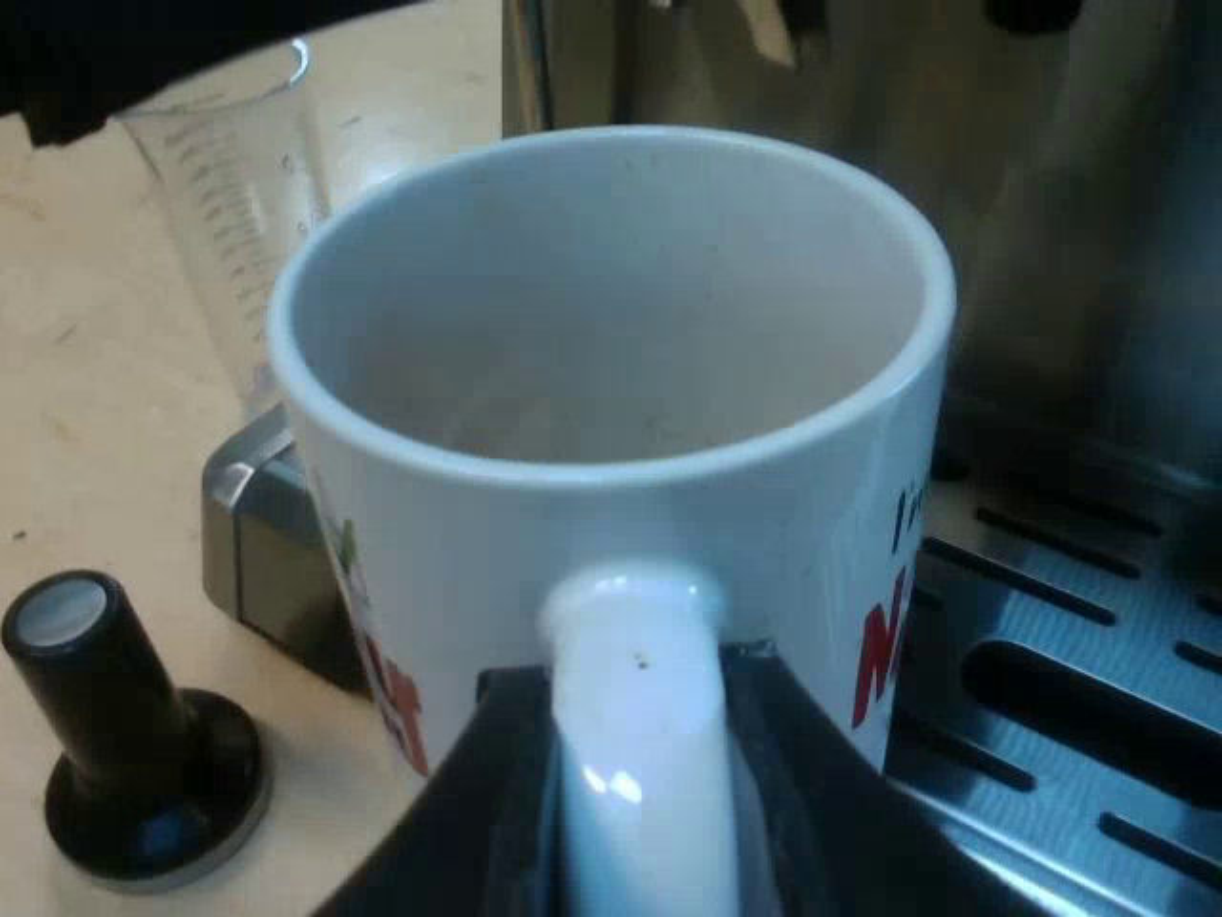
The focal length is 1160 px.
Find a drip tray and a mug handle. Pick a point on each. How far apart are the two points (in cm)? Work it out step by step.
Drip tray: pixel (1058, 721), depth ≈ 23.2 cm
Mug handle: pixel (631, 629), depth ≈ 11.1 cm
Offset across the image ≈ 9.1 cm
Depth offset = 23.2 - 11.1 = 12.1 cm
Distance = √(offset across the image² + depth offset²) = √(9.1² + 12.1²) = 15.1 cm
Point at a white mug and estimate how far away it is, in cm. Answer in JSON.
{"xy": [608, 377], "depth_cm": 19.0}
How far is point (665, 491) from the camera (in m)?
0.115
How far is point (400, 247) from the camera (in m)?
0.163
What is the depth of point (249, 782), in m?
0.278
